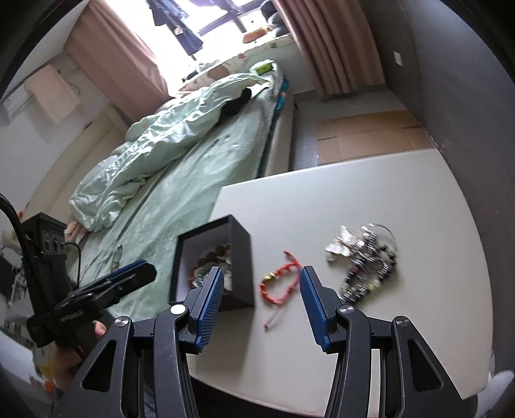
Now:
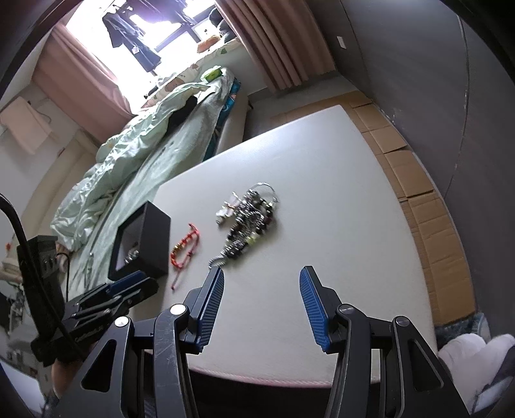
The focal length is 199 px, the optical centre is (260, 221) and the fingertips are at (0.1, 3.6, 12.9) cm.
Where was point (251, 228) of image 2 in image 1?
[372, 274]
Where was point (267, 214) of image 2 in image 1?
[391, 263]
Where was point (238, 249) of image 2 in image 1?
[359, 296]
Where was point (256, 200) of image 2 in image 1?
[377, 245]
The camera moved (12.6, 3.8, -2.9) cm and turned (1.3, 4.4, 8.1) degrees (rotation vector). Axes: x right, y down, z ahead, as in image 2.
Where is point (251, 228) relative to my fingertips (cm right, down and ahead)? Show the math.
In image 1: (372, 274)
Lens distortion: too large to triangulate
Depth by eye ≈ 22.5 cm
Right of the camera = (x - centre x) * depth / focal length = (251 - 260) * 22.5 / 199 = -1.0 cm
Down from the camera = (y - centre y) * depth / focal length = (228 - 221) * 22.5 / 199 = 0.8 cm
From the fingertips = (right, down, depth) - fingertips = (-1.0, 0.8, 22.5) - (0.1, 3.6, 12.9) = (-1.1, -2.8, 9.6) cm
Is that point where the fingertips would close? no
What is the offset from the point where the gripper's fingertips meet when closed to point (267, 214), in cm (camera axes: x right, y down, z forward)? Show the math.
In image 1: (391, 263)
Lens distortion: too large to triangulate
Depth by eye ≈ 22.0 cm
Right of the camera = (x - centre x) * depth / focal length = (267 - 260) * 22.0 / 199 = 0.8 cm
Down from the camera = (y - centre y) * depth / focal length = (214 - 221) * 22.0 / 199 = -0.8 cm
From the fingertips = (right, down, depth) - fingertips = (0.8, -0.8, 22.0) - (0.1, 3.6, 12.9) = (0.7, -4.4, 9.1) cm
Is that point where the fingertips would close? no
